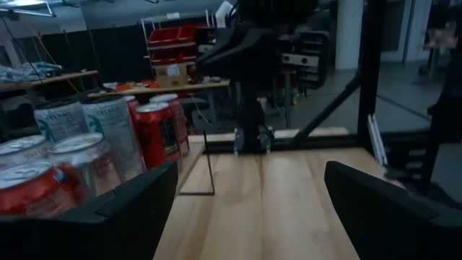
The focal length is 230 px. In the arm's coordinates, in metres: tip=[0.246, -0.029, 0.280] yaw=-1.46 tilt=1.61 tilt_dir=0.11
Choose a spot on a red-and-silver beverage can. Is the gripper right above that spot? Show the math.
Red-and-silver beverage can: at (36, 190)
Going straight down, the gripper lands: below the picture
Error right in the picture ≈ -0.178 m
Error up in the picture ≈ 0.070 m
Picture right, in the arm's axes = (cos(yaw), sin(yaw)) = (cos(-1.46), sin(-1.46)) = (0.111, -0.994)
Picture up, in the arm's axes = (-sin(yaw), cos(yaw)) = (0.994, 0.111)
Move = error right × picture right + error up × picture up = -0.178 × (0.111, -0.994) + 0.070 × (0.994, 0.111) = (0.050, 0.185) m
New position = tip + move = (0.246, -0.029) + (0.050, 0.185) = (0.296, 0.156) m
Length of the move = √(0.050² + 0.185²) = 0.192 m
Lined up (within 0.02 m)? 0.192 ≥ 0.02, so no
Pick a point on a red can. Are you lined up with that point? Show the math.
Red can: at (154, 114)
Going straight down, the gripper lands: below the picture
Error right in the picture ≈ -0.136 m
Error up in the picture ≈ 0.260 m
Picture right, in the arm's axes = (cos(yaw), sin(yaw)) = (cos(-1.46), sin(-1.46)) = (0.111, -0.994)
Picture up, in the arm's axes = (-sin(yaw), cos(yaw)) = (0.994, 0.111)
Move = error right × picture right + error up × picture up = -0.136 × (0.111, -0.994) + 0.260 × (0.994, 0.111) = (0.243, 0.164) m
New position = tip + move = (0.246, -0.029) + (0.243, 0.164) = (0.489, 0.135) m
Length of the move = √(0.243² + 0.164²) = 0.293 m
Lined up (within 0.02 m)? 0.293 ≥ 0.02, so no
